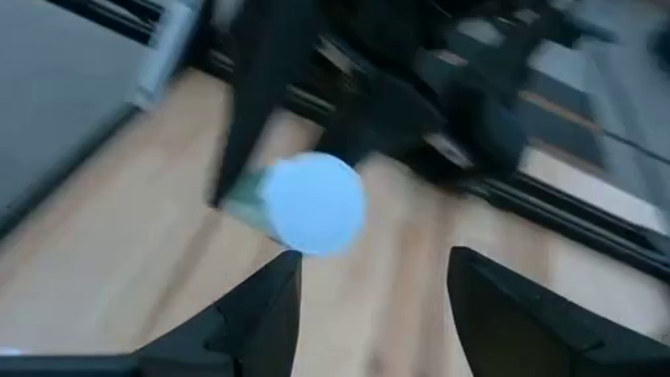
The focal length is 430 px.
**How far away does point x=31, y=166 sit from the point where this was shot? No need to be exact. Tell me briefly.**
It's roughly 16 in from the lens.

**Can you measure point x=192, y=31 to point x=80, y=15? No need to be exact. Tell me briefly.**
~7 in

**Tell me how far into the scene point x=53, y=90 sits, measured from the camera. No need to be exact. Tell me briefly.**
Roughly 19 in from the viewpoint.

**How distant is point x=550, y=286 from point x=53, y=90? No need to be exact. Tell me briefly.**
~25 in

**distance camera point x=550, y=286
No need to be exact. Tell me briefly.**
Roughly 21 in from the viewpoint.

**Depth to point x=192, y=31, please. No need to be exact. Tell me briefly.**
Somewhere near 20 in.

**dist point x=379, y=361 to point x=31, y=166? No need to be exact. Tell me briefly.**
The distance is about 15 in.

